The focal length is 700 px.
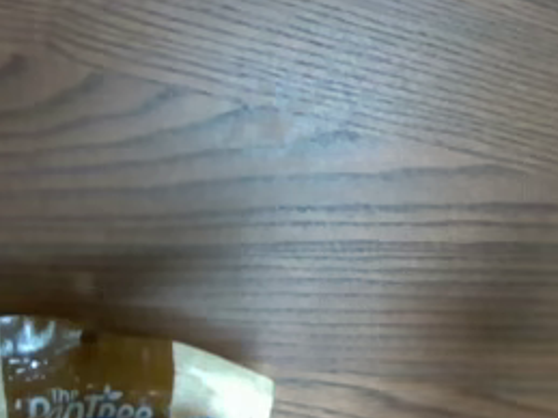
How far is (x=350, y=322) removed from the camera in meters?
0.346

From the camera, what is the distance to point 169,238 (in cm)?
32.8

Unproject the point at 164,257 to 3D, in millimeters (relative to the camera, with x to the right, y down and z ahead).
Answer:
(-50, 23, 329)

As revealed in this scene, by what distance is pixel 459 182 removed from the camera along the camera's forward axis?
34.9cm

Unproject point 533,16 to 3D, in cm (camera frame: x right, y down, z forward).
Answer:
(12.9, -9.8, 34.8)

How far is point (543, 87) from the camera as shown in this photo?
0.352m

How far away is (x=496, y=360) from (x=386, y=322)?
0.225 feet

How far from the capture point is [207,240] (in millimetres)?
331

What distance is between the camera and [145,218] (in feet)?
1.069

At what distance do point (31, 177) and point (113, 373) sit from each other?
0.091 metres

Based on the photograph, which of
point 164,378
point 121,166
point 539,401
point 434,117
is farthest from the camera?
point 539,401

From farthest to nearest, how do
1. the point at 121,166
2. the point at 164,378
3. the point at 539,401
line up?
the point at 539,401, the point at 121,166, the point at 164,378

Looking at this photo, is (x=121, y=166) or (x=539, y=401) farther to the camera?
(x=539, y=401)

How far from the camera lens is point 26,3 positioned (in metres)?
0.310

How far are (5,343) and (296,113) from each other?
15.9 cm

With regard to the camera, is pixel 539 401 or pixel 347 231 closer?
pixel 347 231

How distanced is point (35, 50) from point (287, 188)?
0.120m

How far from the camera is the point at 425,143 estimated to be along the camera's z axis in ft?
1.130

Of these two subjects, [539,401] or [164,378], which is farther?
[539,401]

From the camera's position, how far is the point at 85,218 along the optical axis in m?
0.322

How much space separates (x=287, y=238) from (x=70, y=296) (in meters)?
0.100

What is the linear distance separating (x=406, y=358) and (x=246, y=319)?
0.086 metres

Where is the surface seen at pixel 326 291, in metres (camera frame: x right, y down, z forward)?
(0.024, 0.041, 0.343)
